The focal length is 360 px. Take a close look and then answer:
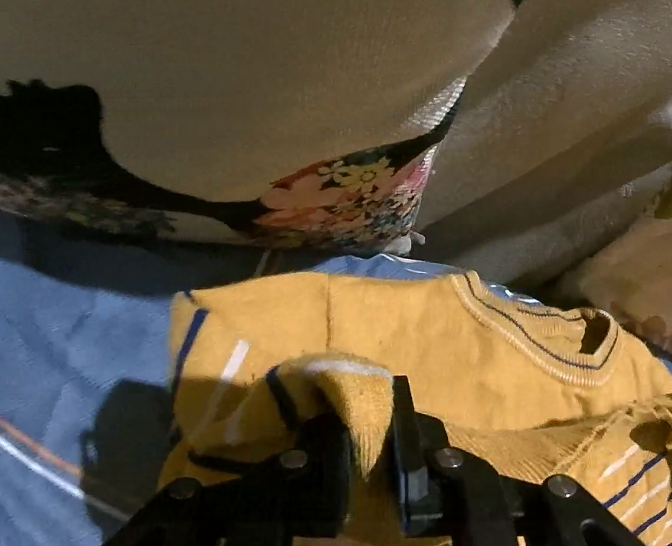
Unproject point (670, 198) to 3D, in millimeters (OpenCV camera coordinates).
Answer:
(193, -48, 141)

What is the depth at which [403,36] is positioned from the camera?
0.070 m

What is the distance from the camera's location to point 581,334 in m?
0.221

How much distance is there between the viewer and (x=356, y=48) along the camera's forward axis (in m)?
0.072

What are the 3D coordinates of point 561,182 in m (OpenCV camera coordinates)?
(0.147, -0.062, 0.201)

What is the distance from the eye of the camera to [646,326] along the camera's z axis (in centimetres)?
23.9

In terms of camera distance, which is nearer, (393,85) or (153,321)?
(393,85)

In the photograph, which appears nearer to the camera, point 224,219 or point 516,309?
point 224,219

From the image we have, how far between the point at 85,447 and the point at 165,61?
16.2 centimetres

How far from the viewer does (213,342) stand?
144 millimetres

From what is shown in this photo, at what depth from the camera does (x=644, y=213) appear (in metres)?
0.164

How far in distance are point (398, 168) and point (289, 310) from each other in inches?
3.12

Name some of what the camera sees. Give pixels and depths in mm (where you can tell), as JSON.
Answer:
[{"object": "floral band", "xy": [347, 192]}, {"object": "small yellow knit sweater", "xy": [431, 341], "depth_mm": 177}, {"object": "blue bedsheet", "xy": [19, 341]}]

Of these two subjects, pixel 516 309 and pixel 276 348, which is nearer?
pixel 276 348

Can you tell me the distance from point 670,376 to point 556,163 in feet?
0.724

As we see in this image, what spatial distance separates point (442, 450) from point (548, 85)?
172mm

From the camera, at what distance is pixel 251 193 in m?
0.131

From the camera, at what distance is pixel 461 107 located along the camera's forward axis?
0.589 feet
